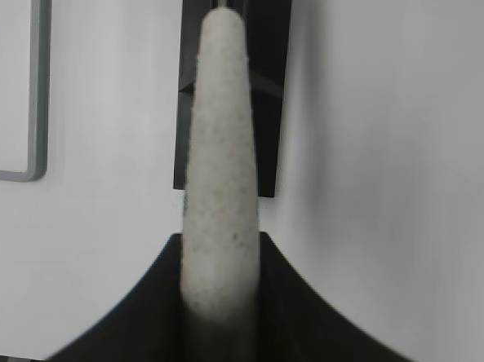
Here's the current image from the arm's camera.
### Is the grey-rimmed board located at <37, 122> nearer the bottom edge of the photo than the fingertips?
No.

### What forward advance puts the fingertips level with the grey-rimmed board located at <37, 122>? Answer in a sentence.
The fingertips would come level with the grey-rimmed board located at <37, 122> after a forward move of 7.8 in.

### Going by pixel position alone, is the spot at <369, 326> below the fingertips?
Yes.

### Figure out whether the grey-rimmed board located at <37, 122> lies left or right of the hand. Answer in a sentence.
Aligning the TCP with the grey-rimmed board located at <37, 122> requires a shift to the left.

